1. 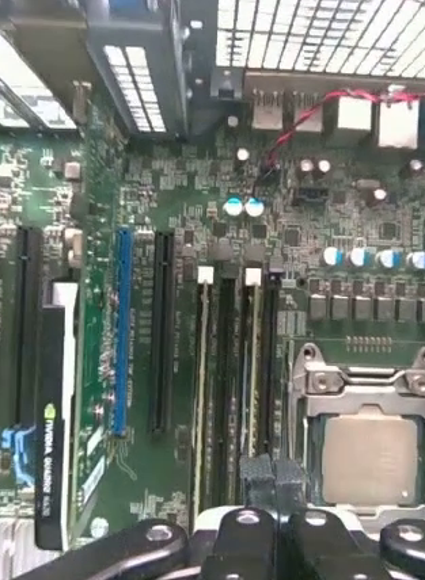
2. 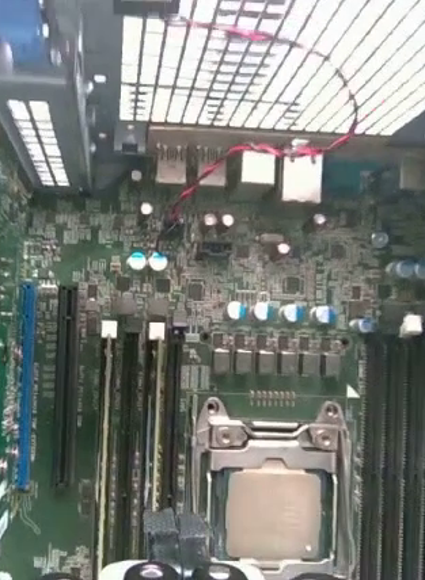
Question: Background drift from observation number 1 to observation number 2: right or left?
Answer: left

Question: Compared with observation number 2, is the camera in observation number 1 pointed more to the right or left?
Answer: left

